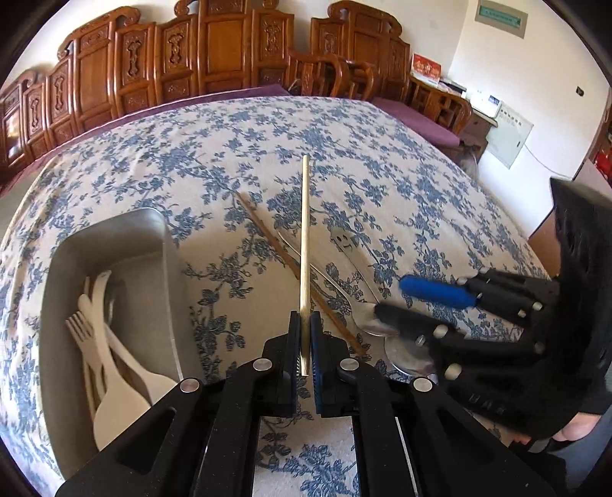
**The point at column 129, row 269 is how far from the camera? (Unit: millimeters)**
175 millimeters.

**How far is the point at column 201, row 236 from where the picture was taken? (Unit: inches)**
8.3 inches.

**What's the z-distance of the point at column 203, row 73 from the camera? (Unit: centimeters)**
79.3 centimeters.

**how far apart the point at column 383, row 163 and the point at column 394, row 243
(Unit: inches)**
7.2 inches.

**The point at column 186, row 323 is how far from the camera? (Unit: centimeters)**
14.0 centimeters.

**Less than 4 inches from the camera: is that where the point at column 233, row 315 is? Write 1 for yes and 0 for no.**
0

